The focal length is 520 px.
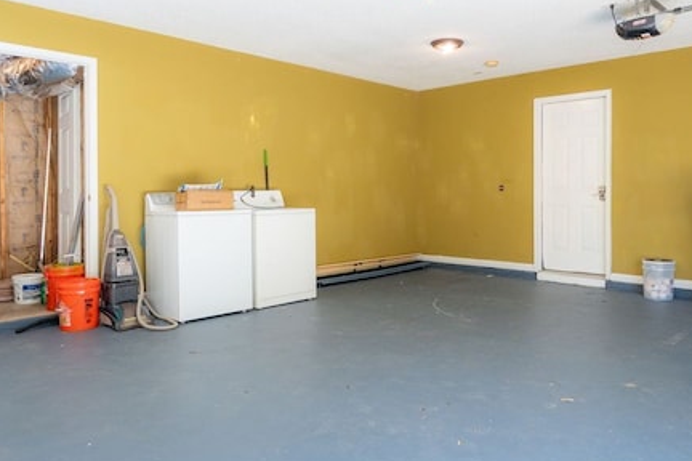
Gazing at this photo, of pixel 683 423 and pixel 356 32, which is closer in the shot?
pixel 683 423

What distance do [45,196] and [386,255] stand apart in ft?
13.3

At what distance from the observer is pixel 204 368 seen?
10.7 ft

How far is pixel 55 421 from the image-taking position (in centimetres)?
256

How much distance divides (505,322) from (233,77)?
357 cm

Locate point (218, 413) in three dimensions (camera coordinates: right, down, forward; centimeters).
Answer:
(-61, 88, 261)

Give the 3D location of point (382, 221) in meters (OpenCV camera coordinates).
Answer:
(0.50, -0.13, 6.96)

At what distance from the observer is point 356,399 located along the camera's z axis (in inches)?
107

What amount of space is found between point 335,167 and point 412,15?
252 centimetres

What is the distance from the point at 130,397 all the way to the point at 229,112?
3242mm

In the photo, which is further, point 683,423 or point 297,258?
point 297,258

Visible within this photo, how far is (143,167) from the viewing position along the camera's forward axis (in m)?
4.76

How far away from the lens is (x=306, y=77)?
5970 millimetres

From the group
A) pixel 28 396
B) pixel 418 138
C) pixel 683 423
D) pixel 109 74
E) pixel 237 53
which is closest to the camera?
pixel 683 423

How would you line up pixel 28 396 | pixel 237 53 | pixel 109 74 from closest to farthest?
1. pixel 28 396
2. pixel 109 74
3. pixel 237 53

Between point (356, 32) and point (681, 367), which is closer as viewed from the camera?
point (681, 367)

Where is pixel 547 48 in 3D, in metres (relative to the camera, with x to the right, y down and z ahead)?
(2.06, -1.86, 5.05)

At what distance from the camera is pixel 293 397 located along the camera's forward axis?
277 cm

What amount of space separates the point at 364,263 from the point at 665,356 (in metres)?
3.93

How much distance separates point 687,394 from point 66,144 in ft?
17.6

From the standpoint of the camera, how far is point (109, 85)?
4.53m

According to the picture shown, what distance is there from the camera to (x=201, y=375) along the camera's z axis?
3.15 m

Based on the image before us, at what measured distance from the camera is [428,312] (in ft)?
15.2
